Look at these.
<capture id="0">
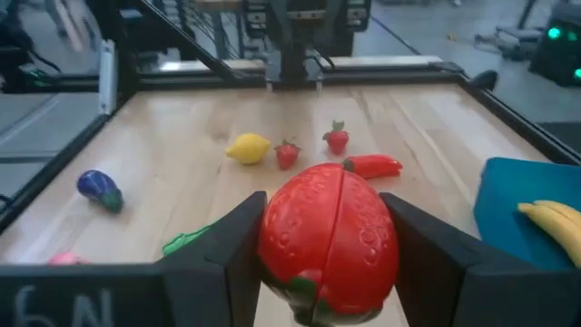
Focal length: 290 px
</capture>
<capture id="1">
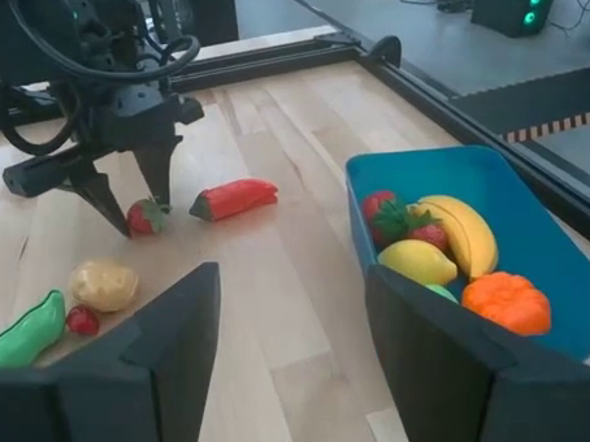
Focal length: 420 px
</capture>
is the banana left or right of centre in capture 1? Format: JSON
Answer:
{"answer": "right"}
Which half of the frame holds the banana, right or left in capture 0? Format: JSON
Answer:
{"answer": "right"}
